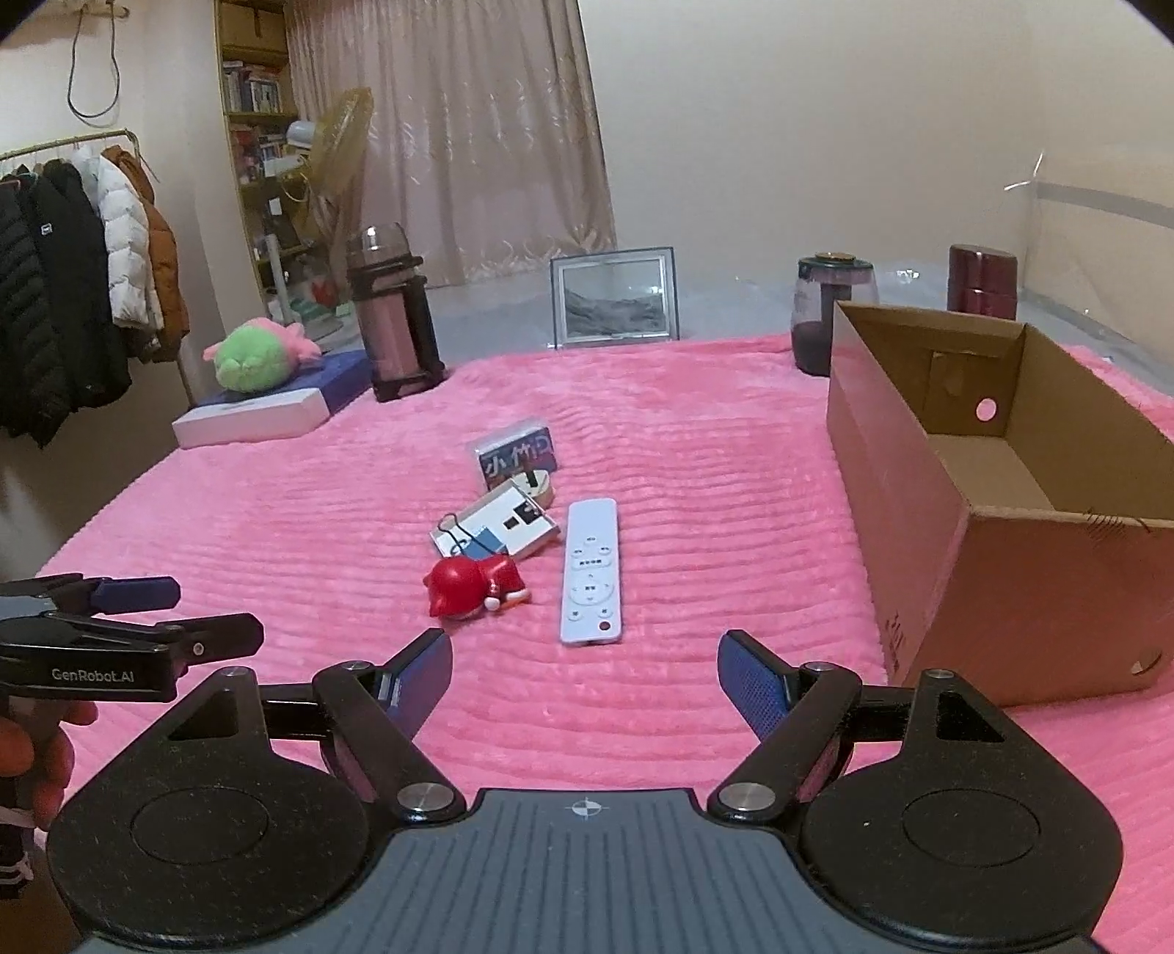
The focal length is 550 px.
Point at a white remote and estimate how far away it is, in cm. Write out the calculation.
Position in the image: (591, 571)
Endpoints: (564, 573), (619, 571)
Span in the image = sqrt((619 - 564)^2 + (573 - 571)^2) = 55 px
True span ≈ 3.9 cm
Depth = focal length * true span / span in the image = 550 * 3.9 / 55 = 39.0 cm
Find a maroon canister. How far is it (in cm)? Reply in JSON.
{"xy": [982, 279], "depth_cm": 55.8}
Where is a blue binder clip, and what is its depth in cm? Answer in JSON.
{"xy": [488, 541], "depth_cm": 42.6}
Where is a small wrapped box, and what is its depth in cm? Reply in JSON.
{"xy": [516, 454], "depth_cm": 50.9}
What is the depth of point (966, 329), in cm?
40.4
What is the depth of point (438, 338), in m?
1.173
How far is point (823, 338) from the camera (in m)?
0.640
